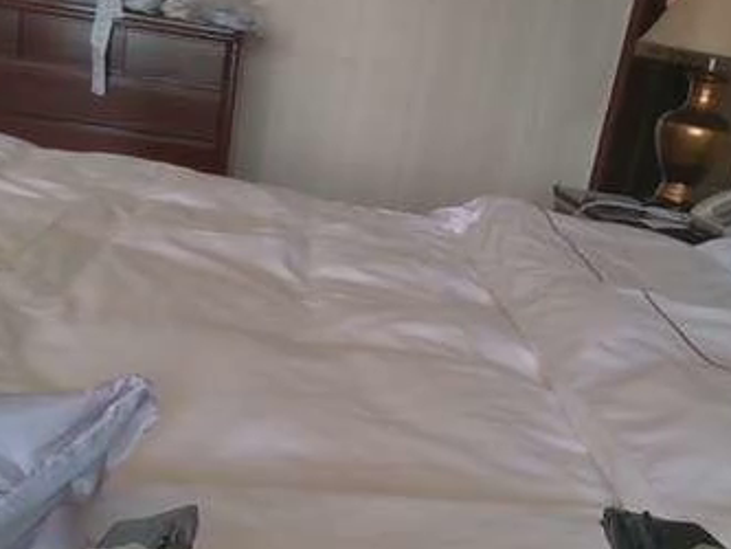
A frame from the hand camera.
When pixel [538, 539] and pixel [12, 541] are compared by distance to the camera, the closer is pixel [12, 541].
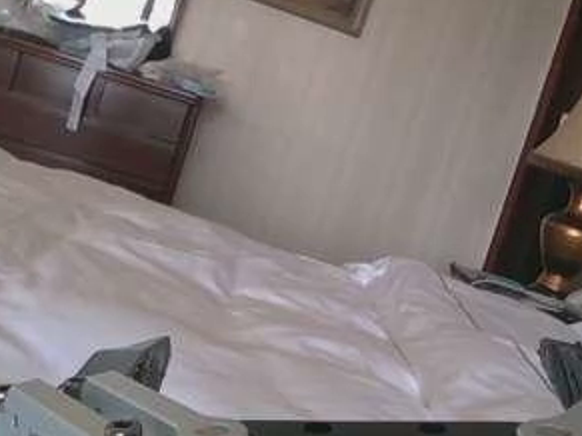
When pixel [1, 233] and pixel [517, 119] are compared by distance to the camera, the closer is pixel [1, 233].
